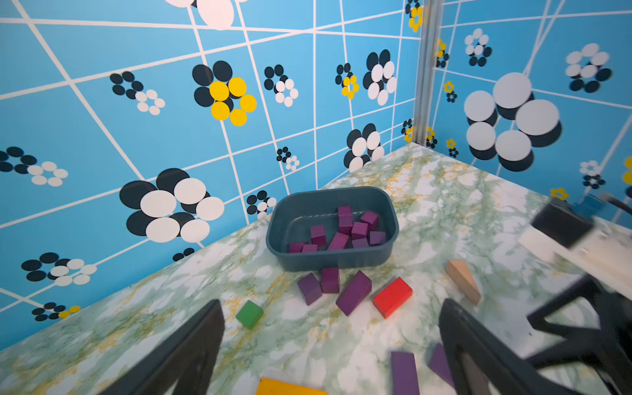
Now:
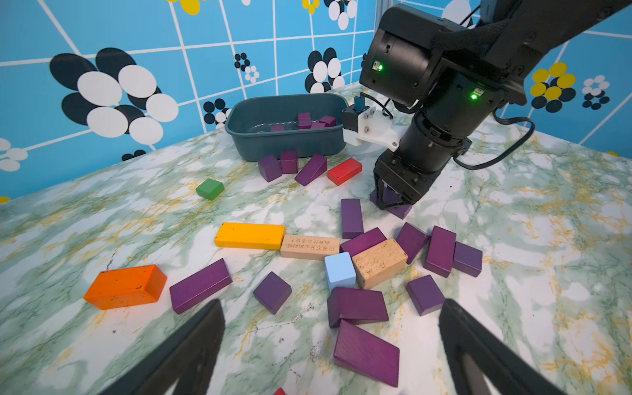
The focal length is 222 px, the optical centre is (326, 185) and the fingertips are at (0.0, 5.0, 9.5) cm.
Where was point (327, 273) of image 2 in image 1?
out of view
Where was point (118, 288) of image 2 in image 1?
out of view
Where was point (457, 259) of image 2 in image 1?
out of view
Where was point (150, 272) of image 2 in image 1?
out of view
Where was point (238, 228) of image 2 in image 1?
[276, 389]
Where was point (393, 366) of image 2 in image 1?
out of view
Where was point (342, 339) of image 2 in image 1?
out of view
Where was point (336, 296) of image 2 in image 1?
out of view
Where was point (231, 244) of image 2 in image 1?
out of view
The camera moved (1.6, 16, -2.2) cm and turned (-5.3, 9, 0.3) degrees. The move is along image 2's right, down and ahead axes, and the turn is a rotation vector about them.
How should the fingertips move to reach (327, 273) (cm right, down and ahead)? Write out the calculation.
Match in image 1: out of view, so can't triangulate
Estimated depth ≈ 24.4 cm
Right of the camera ≈ 0.1 cm
Down from the camera ≈ 9.1 cm
Offset = (right, down, depth) - fingertips = (0.1, 9.1, 24.4) - (0.0, 5.0, 9.5) = (0.1, 4.1, 14.9) cm
Between the fingers? no
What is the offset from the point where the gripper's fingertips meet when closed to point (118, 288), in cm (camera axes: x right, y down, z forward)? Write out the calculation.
Match in image 1: out of view, so can't triangulate
Estimated depth ≈ 23.3 cm
Right of the camera ≈ -22.0 cm
Down from the camera ≈ 10.2 cm
Offset = (right, down, depth) - fingertips = (-22.0, 10.2, 23.3) - (0.0, 5.0, 9.5) = (-22.0, 5.2, 13.8) cm
Between the fingers? no
